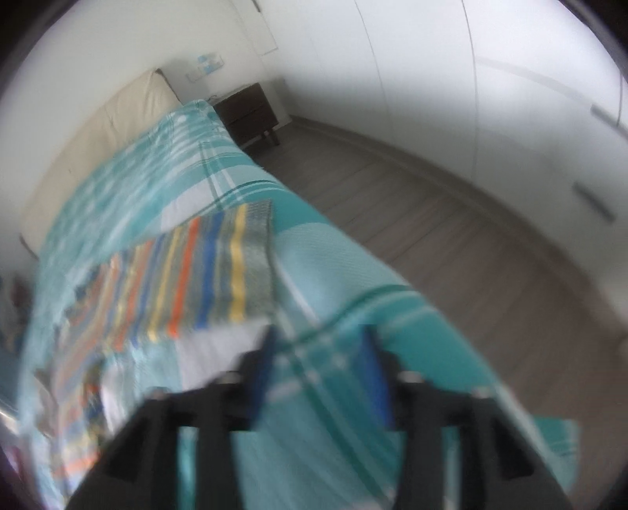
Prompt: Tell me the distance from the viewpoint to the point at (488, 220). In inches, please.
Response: 24.5 inches

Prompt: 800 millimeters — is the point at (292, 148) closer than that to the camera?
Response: No

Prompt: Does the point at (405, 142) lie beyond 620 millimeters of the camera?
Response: Yes

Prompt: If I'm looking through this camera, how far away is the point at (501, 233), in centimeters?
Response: 57.9 centimeters

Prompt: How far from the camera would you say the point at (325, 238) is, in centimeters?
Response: 16.9 centimeters

